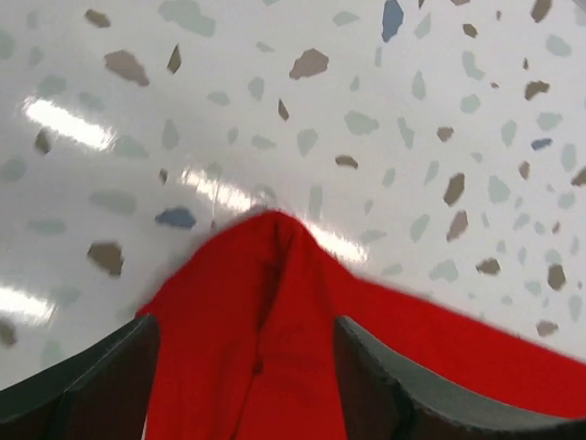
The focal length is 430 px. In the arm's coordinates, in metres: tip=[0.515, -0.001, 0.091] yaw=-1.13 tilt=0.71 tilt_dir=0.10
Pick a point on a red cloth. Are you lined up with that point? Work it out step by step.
Red cloth: pixel (247, 436)
Going straight down, the gripper lands at: (210, 277)
Gap right in the image ~ 0.019 m
Gap up in the image ~ -0.095 m
Image right, in the arm's axes = (cos(yaw), sin(yaw)) = (cos(-1.13), sin(-1.13)) = (0.427, -0.904)
Image up, in the arm's axes = (-sin(yaw), cos(yaw)) = (0.904, 0.427)
Move = gap right * image right + gap up * image up = 0.019 * (0.427, -0.904) + (-0.095) * (0.904, 0.427) = (-0.078, -0.058) m
New position = tip + move = (0.515, -0.001) + (-0.078, -0.058) = (0.437, -0.059) m
Distance to move = sqrt((-0.078)**2 + (-0.058)**2) = 0.097 m
Lined up (within 0.02 m)? 0.097 >= 0.02, so no
